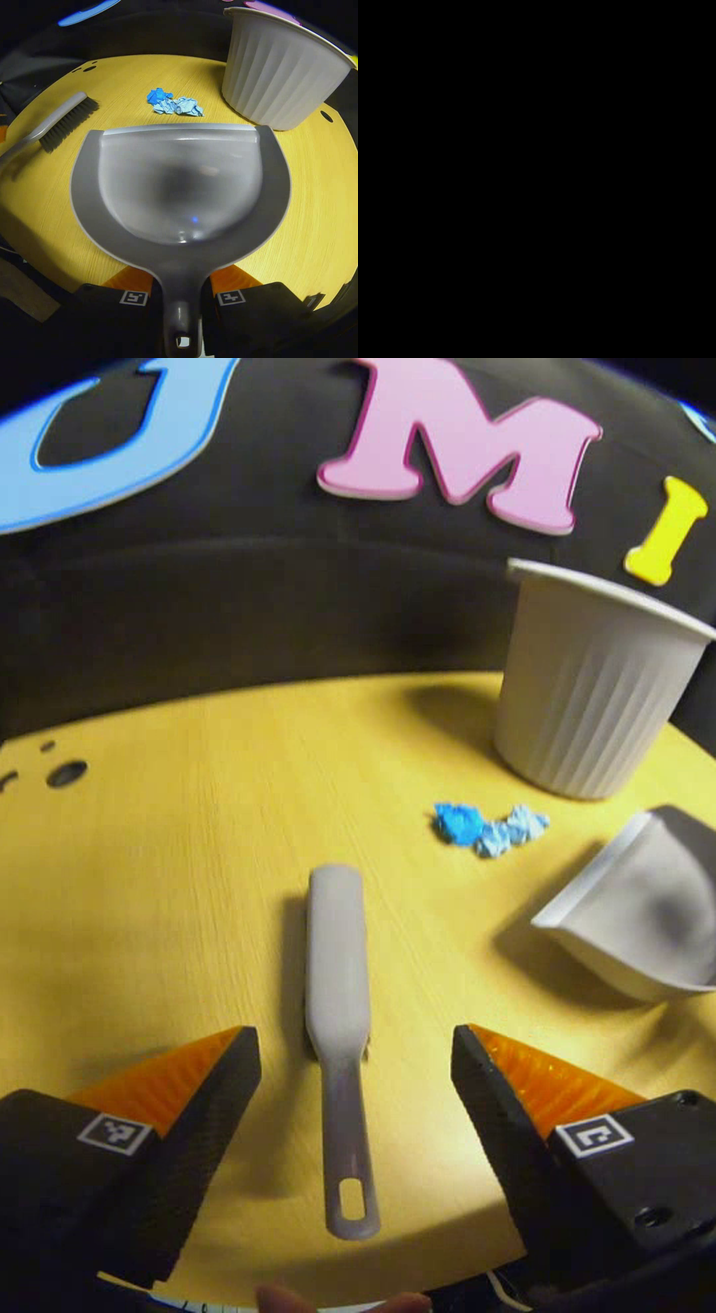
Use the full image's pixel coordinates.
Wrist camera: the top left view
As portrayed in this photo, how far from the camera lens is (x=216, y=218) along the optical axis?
0.147 m

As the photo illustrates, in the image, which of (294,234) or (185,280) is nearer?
(185,280)

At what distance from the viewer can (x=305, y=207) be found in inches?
7.60

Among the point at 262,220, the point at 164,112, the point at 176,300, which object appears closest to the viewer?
the point at 176,300

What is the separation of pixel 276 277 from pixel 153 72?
554 millimetres

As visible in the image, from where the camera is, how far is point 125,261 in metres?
0.096

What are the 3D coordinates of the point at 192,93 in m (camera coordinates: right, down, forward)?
(0.027, -0.204, 0.287)

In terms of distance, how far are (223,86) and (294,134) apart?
18.1 centimetres

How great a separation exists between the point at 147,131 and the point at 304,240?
0.938 feet

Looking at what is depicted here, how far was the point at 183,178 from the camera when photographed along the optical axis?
0.162 metres

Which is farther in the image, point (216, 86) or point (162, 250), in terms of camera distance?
point (216, 86)

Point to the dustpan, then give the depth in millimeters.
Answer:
[178, 183], 161 millimeters

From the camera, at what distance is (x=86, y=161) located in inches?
5.91

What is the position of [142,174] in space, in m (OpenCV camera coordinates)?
(-0.038, -0.006, 0.166)

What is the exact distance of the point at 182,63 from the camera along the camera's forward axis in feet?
1.177

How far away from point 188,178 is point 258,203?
7.7 cm

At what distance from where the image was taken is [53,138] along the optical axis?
0.697ft

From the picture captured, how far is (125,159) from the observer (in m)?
0.171
